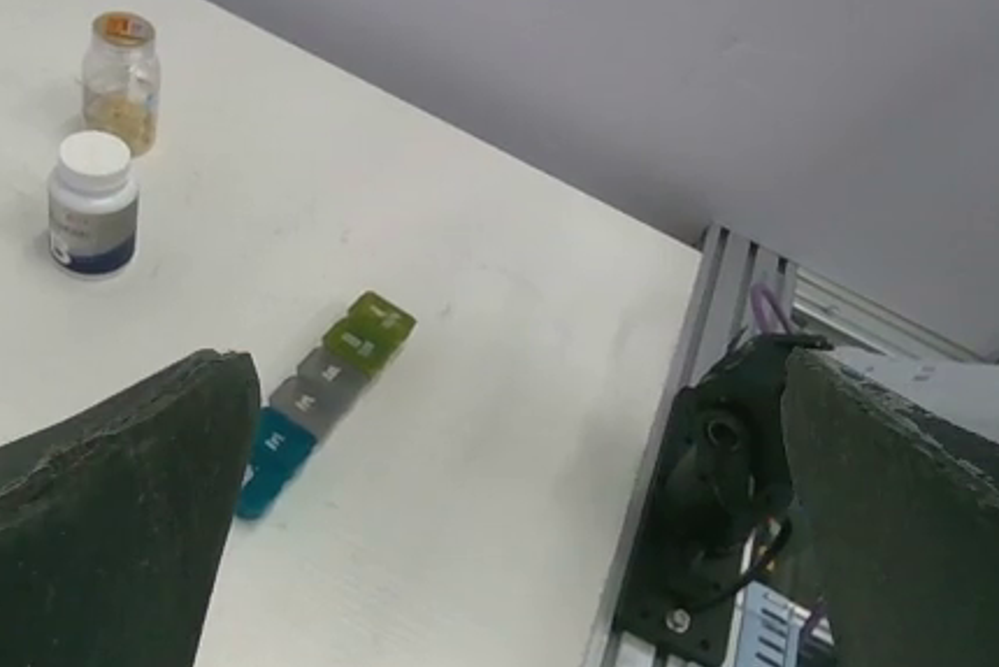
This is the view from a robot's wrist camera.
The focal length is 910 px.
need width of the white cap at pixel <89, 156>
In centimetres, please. about 3.7 centimetres
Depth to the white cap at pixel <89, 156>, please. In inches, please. about 20.6 inches
